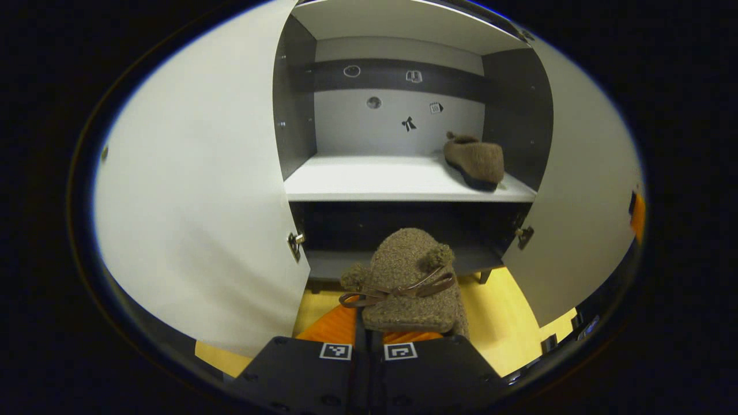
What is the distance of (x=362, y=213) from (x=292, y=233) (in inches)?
11.12

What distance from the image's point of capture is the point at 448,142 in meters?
0.36

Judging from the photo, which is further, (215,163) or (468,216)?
(468,216)

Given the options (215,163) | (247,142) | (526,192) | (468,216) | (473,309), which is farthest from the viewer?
(468,216)

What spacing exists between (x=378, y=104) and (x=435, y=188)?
32.2 centimetres

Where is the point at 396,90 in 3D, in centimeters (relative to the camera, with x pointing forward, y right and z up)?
(38.6, 7.6, 35.9)

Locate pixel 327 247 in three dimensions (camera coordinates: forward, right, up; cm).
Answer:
(42.0, -9.5, -10.1)

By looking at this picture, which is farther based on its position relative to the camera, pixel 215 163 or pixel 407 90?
pixel 407 90

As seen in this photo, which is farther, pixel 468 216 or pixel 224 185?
pixel 468 216

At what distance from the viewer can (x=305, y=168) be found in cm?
35.8

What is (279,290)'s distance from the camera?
226mm

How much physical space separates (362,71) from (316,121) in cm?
20.7

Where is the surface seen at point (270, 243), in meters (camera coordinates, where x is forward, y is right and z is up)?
(0.215, -0.129, -0.050)

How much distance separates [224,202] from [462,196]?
307 mm

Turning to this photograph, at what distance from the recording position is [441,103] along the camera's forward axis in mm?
402

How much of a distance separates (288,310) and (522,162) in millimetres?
569

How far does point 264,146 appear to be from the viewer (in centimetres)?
18.9

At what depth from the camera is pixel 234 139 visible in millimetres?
131

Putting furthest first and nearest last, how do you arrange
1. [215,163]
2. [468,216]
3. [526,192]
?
[468,216]
[526,192]
[215,163]

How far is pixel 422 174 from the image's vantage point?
324 mm

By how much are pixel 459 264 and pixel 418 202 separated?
25.8cm

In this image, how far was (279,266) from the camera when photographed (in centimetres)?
23.5

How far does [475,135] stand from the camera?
1.466ft
